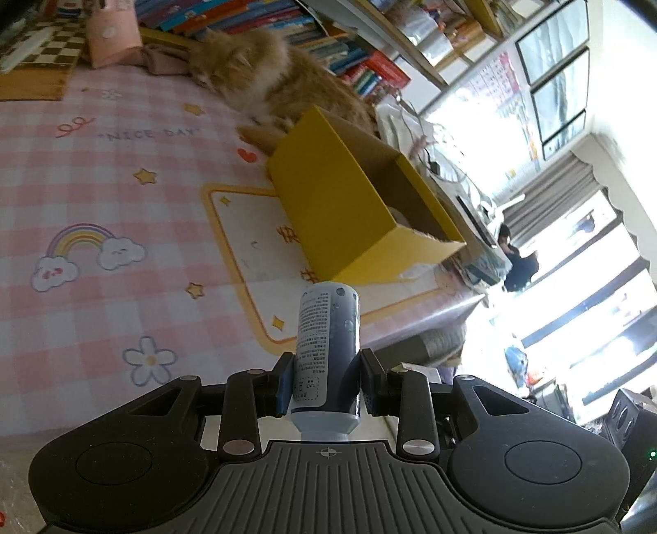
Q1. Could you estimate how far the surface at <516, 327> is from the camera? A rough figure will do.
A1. roughly 3.53 meters

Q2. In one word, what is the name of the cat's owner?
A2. Unknown

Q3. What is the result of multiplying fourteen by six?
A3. Fourteen multiplied by six equals eighty-four.

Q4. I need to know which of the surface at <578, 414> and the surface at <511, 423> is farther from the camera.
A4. the surface at <578, 414>

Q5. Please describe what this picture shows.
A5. A black gripper holds a small cylindrical container above a table with a pink checkered covering, where an orange cat lies near an open yellow box and a row of books.

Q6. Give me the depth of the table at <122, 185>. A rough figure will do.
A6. roughly 0.24 meters

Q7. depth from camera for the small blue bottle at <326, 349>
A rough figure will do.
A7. roughly 0.13 meters

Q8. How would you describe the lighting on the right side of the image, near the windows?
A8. The area near the windows is very bright and overexposed.

